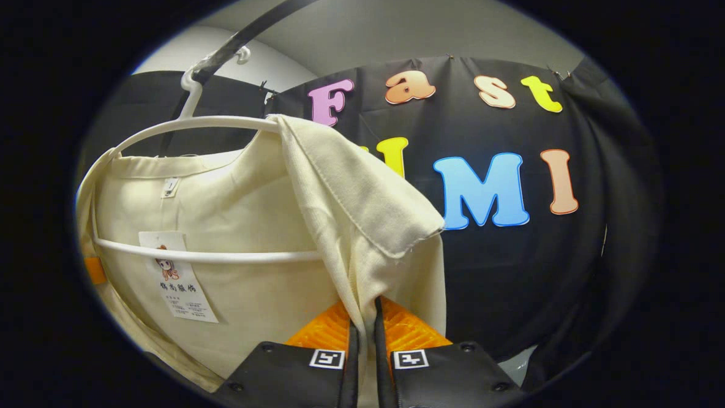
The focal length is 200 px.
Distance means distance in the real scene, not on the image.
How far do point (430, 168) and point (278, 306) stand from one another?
76.3 centimetres

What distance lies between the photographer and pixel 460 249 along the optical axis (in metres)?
0.675

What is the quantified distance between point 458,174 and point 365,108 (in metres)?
0.612

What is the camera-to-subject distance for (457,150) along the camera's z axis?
71.4 centimetres

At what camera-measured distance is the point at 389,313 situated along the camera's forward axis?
107 mm

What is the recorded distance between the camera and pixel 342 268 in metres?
0.112

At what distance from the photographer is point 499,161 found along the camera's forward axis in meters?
0.631

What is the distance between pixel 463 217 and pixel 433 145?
363 millimetres

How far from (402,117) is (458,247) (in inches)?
27.58

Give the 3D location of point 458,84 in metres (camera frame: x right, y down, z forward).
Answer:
(0.470, -0.691, 0.711)

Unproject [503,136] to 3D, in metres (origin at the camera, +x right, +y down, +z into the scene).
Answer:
(0.597, -0.337, 0.625)

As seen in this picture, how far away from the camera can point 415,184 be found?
780mm

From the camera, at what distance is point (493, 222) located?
63.4 centimetres

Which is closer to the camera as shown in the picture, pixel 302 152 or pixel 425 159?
pixel 302 152

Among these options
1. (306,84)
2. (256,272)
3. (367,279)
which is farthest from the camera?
(306,84)

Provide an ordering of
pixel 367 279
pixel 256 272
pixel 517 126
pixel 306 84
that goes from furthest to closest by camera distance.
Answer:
pixel 306 84 → pixel 517 126 → pixel 256 272 → pixel 367 279

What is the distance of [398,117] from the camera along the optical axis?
83.8cm

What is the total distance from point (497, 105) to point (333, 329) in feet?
3.360

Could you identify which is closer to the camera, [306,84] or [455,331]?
[455,331]

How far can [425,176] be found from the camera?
0.765 meters

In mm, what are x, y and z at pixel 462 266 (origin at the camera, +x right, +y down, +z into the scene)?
(396, 275, 662)

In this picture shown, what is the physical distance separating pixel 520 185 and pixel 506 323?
740 millimetres

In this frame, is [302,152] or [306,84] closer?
[302,152]
